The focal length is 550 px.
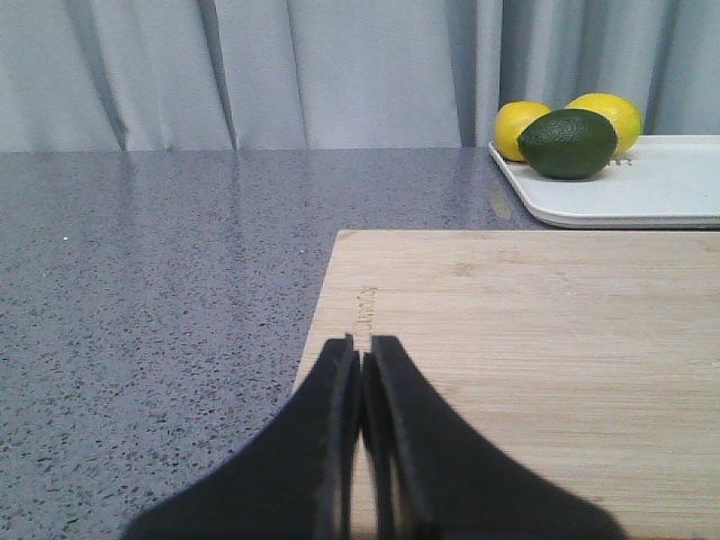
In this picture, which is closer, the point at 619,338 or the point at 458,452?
the point at 458,452

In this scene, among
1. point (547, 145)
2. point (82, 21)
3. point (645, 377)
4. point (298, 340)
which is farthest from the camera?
point (82, 21)

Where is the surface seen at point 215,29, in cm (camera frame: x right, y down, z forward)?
(-16.6, -24.6, 63.4)

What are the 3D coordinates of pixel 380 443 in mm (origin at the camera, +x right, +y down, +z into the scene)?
(3, 34, 96)

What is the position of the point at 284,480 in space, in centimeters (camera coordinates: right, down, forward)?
(-0.9, 2.8, 6.6)

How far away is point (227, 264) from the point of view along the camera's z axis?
38.0 centimetres

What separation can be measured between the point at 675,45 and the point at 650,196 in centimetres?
29.6

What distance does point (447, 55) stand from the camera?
0.647 metres

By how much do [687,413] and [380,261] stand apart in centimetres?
17.8

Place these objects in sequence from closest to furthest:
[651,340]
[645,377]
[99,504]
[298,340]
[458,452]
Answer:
[458,452], [99,504], [645,377], [651,340], [298,340]

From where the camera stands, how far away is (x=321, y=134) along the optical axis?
68.5 cm

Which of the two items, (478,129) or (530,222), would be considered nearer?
(530,222)

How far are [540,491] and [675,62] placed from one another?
2.439 feet

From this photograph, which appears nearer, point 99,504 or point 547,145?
point 99,504

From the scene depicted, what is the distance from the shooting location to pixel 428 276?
12.47 inches

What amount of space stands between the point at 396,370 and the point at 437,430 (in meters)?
0.023

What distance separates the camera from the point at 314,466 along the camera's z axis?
69 mm

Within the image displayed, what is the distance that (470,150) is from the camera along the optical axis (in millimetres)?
668

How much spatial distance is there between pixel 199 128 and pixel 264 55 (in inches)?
4.81

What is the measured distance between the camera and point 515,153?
572 mm

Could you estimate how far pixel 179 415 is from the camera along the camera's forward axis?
0.237 metres

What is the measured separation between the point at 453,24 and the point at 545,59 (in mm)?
116

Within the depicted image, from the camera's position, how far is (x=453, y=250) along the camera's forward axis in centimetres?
34.9
